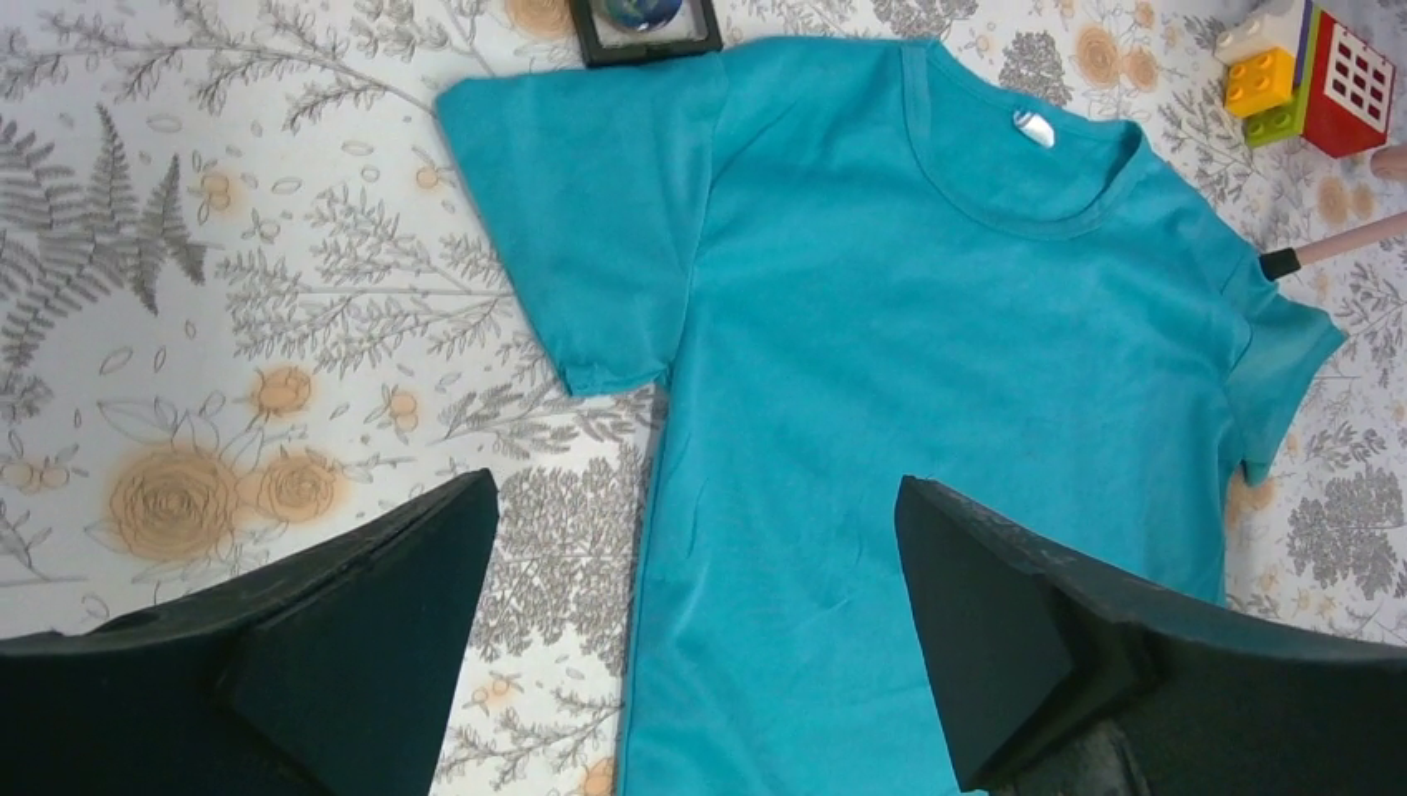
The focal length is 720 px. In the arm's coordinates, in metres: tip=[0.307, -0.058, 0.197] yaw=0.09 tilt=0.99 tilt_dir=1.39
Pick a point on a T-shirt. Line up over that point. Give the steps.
T-shirt: at (921, 297)
Going straight down, the gripper lands at: (544, 471)
Offset right in the image ≈ 0.204 m
Offset up in the image ≈ 0.096 m
Image right, in the arm's axes = (cos(yaw), sin(yaw)) = (cos(0.09), sin(0.09)) = (0.996, 0.090)
Image up, in the arm's axes = (-sin(yaw), cos(yaw)) = (-0.090, 0.996)
Move = offset right × image right + offset up × image up = 0.204 × (0.996, 0.090) + 0.096 × (-0.090, 0.996) = (0.195, 0.114) m
Target = tip + move = (0.307, -0.058) + (0.195, 0.114) = (0.502, 0.056) m
Length of the move = √(0.195² + 0.114²) = 0.226 m
Lined up to begin with (within 0.02 m)? 0.226 ≥ 0.02, so no
